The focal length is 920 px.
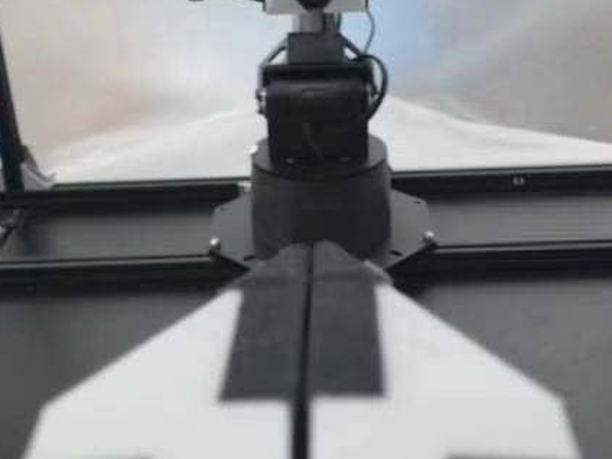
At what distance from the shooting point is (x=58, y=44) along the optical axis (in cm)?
95.0

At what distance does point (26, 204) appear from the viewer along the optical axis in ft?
3.203

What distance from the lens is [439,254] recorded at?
0.831m

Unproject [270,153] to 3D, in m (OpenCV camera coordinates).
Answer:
(-0.030, -0.064, 0.784)

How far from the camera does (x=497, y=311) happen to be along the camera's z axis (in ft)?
2.517

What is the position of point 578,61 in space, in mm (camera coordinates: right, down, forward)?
(294, -182, 1006)

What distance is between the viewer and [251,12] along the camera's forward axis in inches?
39.02

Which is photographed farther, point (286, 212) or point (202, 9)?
point (202, 9)

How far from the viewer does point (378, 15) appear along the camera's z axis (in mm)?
988

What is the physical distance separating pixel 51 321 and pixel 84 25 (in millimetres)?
338

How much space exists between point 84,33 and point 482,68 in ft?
1.394

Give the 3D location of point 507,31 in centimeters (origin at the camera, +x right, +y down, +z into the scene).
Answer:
(21.5, -21.2, 99.4)

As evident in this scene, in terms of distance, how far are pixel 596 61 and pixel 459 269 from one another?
0.328 meters

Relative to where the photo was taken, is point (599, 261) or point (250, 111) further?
point (250, 111)

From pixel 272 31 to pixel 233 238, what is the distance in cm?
28.6

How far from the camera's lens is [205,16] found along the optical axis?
3.215 ft

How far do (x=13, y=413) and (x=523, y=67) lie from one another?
651 mm

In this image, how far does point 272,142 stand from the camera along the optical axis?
0.767m

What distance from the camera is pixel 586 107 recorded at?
1029mm

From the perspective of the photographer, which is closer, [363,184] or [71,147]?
[363,184]

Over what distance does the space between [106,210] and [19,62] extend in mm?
173
